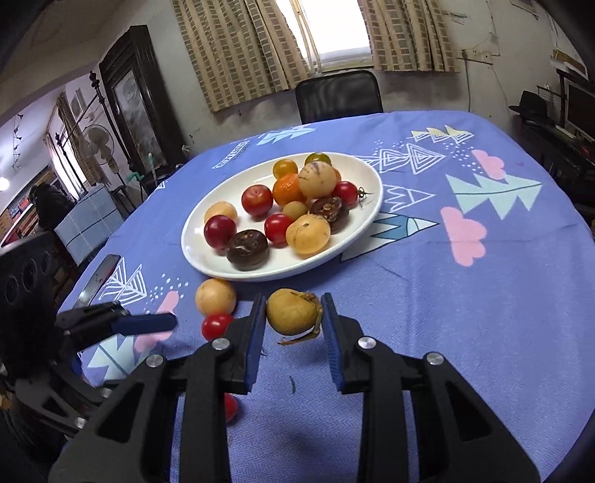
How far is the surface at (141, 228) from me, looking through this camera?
41 cm
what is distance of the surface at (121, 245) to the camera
39 cm
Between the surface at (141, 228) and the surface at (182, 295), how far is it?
27 cm
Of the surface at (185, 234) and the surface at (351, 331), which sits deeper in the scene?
The surface at (185, 234)
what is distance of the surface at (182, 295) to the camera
24 cm
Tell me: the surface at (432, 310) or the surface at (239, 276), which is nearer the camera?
The surface at (432, 310)
